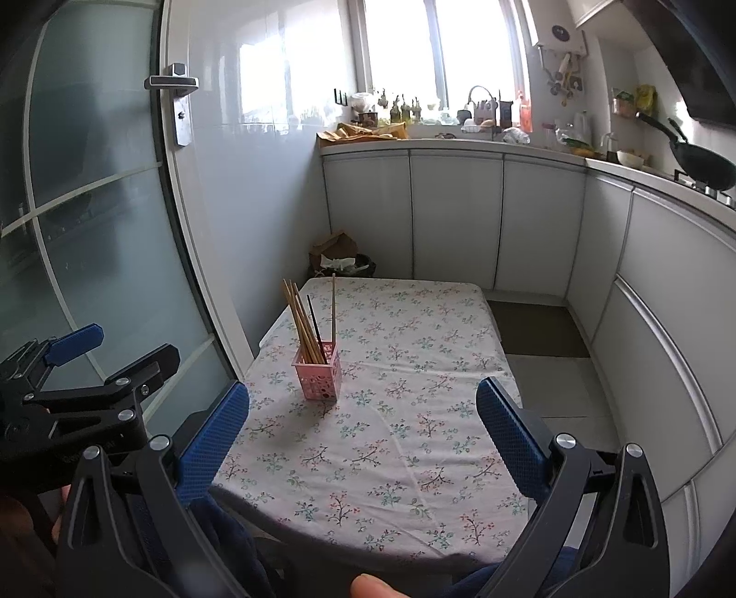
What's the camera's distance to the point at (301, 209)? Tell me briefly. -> Roughly 1082 mm.
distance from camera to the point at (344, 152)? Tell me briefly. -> 1125 mm from the camera.
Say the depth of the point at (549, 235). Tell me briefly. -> Estimated at 1050 mm.
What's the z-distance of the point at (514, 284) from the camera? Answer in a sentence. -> The point at (514, 284) sits about 1230 mm away.
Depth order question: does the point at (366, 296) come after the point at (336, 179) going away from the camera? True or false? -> false
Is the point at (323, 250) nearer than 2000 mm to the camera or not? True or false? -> true
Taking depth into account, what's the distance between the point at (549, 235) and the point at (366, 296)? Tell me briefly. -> About 889 mm, straight-line.
